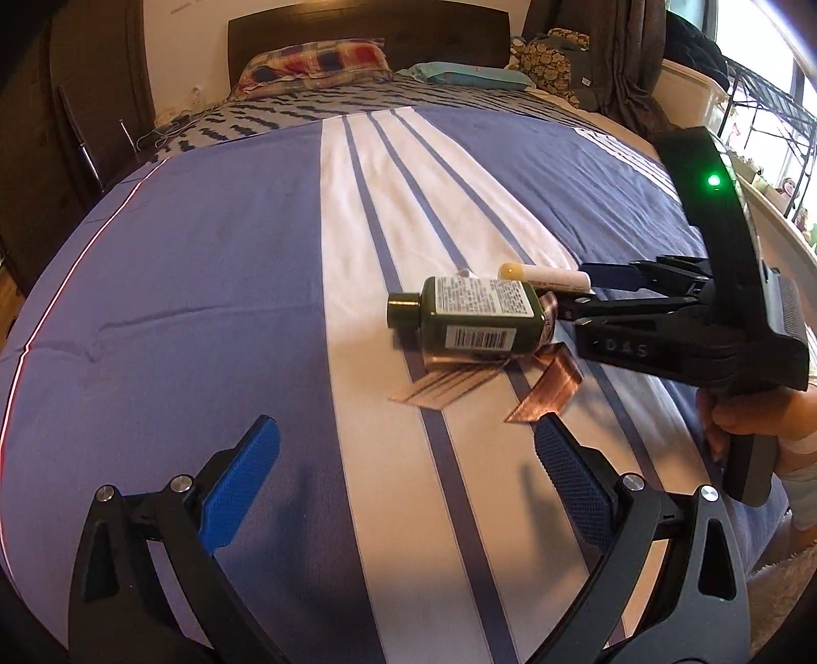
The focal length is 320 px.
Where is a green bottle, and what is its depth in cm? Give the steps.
Pixel: (458, 314)
Edge pixels: (386, 313), (546, 320)
Span in the image = √((546 - 386)² + (320 - 313)²) = 160 px
Actual span ≈ 8.2 cm
Depth = focal length · actual span / span in the image = 320 · 8.2 / 160 = 16.4 cm
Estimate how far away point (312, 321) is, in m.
0.191
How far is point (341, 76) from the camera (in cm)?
92.6
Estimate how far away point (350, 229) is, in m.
0.258
